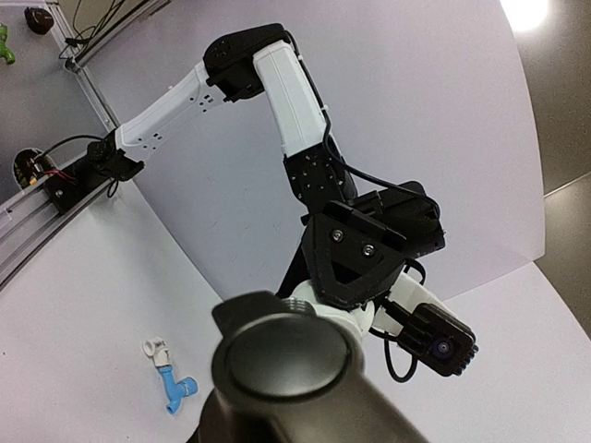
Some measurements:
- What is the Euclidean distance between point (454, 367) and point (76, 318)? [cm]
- 52.8 cm
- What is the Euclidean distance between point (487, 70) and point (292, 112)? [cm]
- 54.0 cm
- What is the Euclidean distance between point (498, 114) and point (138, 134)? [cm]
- 75.7 cm
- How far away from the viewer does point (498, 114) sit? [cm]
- 61.0 cm
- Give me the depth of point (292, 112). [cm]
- 34.1 cm
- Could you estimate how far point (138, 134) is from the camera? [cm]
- 45.2 cm
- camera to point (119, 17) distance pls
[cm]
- 53.0 cm
